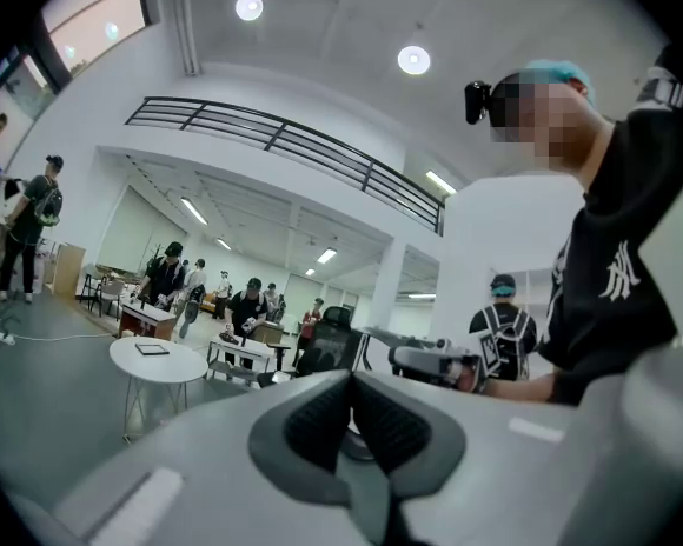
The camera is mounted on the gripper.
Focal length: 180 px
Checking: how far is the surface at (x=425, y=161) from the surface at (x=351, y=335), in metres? 4.287
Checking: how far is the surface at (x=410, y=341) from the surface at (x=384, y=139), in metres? 3.712
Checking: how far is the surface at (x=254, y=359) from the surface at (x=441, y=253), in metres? 3.129
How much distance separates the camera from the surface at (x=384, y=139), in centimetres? 305.9
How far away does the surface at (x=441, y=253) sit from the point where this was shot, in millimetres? 2777
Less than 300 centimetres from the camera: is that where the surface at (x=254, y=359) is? Yes
